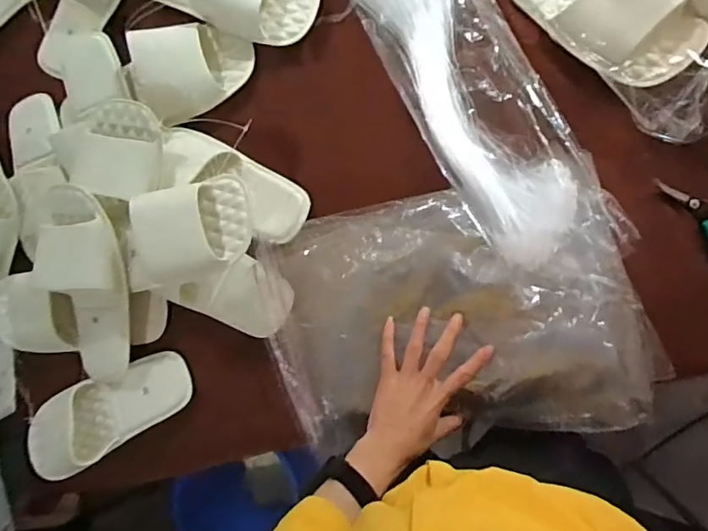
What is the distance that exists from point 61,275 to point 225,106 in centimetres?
27.9

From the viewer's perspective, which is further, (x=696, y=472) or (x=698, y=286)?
(x=696, y=472)

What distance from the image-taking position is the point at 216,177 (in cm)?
58.0

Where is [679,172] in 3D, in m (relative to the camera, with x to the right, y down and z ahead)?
(0.346, -0.099, 0.548)

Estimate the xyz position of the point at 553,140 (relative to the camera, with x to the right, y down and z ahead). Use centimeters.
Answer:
(21.3, -13.3, 55.3)

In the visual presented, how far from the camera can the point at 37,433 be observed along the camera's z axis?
0.643 m

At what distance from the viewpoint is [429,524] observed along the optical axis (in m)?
0.379

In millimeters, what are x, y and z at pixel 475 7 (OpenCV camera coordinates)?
(141, -301, 605)

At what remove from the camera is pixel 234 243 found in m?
0.562

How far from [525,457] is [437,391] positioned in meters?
0.161

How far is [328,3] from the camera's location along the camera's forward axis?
0.647 meters

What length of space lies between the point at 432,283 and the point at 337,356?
5.38 inches

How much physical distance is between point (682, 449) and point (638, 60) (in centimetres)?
114.4

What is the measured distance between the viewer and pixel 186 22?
0.660m

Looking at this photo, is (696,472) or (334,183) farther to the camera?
(696,472)

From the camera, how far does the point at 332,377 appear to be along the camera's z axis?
0.594 meters

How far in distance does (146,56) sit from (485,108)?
1.356ft

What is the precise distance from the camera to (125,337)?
61.6cm

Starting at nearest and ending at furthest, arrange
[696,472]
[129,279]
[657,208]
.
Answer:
[657,208], [129,279], [696,472]

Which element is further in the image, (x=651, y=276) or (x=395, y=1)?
(x=395, y=1)

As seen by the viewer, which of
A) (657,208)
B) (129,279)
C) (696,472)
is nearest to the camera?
(657,208)

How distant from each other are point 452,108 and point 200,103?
307 millimetres

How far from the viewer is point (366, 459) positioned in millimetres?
535
